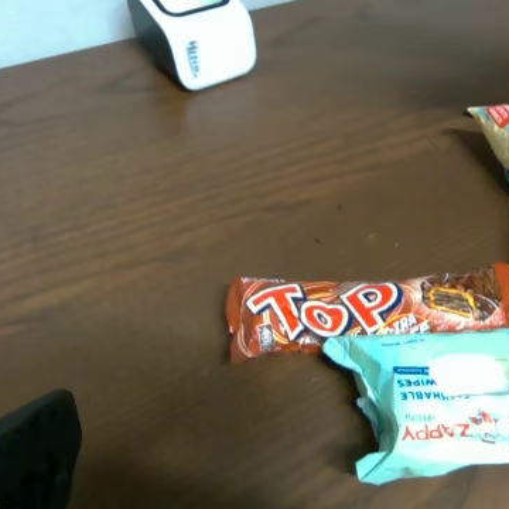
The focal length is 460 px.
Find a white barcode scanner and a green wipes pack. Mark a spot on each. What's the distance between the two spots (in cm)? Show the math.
White barcode scanner: pixel (195, 33), depth ≈ 41.2 cm
Green wipes pack: pixel (447, 383), depth ≈ 21.0 cm
Difference across the image ≈ 30.4 cm
Depth difference = 41.2 − 21.0 = 20.2 cm
Distance = √(difference across the image² + depth difference²) = √(30.4² + 20.2²) = 36.5 cm
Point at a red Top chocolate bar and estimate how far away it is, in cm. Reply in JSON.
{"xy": [283, 313], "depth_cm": 25.8}
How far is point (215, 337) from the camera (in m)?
0.26
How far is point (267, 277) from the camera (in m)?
0.29
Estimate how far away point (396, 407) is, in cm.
20.0
